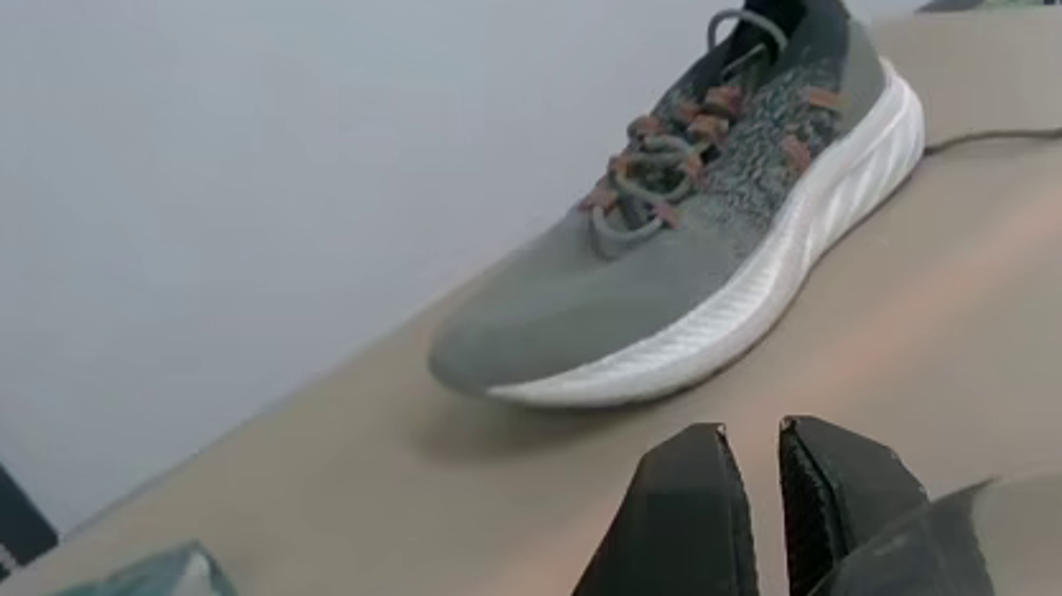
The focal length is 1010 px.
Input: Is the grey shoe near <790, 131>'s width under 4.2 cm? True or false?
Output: false
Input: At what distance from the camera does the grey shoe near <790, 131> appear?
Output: 40.6 cm
